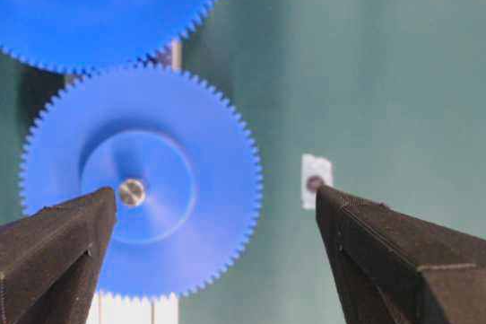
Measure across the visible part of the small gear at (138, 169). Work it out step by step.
Real size ≈ 11.5 cm
Edges: (61, 91), (231, 263)
Size in pixels = √((231 − 61)² + (263 − 91)²) = 242 px
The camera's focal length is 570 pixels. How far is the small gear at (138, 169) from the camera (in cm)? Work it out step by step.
Depth = focal length × real size ÷ size in pixels = 570 × 11.5 ÷ 242 = 27.1 cm
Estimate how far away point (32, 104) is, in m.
0.318
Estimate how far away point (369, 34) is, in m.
0.319
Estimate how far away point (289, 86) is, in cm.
32.0
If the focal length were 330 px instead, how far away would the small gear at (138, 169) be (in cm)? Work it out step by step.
Depth = focal length × real size ÷ size in pixels = 330 × 11.5 ÷ 242 = 15.7 cm
